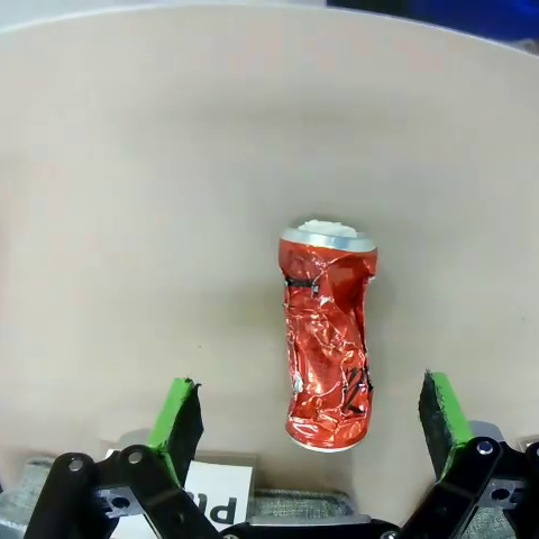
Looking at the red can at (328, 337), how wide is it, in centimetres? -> 4.3 centimetres
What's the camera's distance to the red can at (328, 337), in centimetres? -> 21.4 centimetres
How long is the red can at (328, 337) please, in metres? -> 0.129 metres
